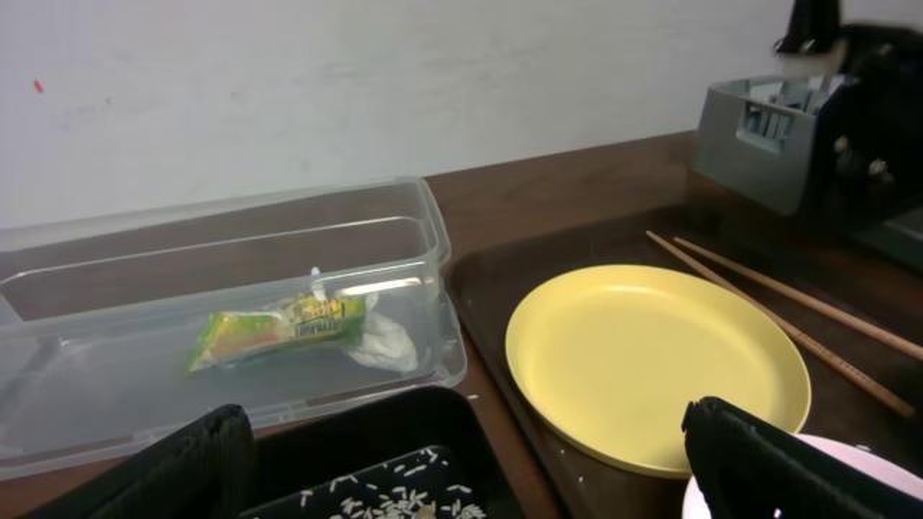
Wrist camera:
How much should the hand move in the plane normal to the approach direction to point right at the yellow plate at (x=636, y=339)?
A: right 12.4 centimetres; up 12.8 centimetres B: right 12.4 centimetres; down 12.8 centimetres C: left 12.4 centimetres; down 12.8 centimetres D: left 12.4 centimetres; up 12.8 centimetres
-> B
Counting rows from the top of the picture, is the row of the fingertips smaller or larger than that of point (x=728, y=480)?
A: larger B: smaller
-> B
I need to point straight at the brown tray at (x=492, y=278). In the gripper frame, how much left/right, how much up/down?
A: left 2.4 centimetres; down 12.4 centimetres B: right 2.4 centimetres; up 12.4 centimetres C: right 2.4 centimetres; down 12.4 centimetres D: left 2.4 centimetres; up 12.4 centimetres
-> C
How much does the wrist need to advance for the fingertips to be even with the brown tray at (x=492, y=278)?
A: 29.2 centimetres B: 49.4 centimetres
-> A
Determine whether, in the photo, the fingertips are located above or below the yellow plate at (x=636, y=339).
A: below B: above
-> A
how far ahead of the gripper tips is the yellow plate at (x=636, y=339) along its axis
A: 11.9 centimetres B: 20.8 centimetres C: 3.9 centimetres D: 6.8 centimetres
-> B
